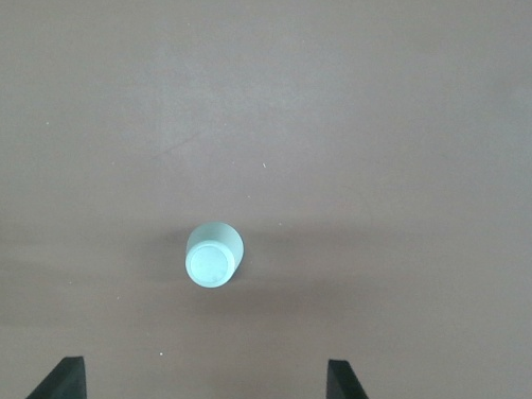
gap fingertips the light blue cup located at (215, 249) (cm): 29.7
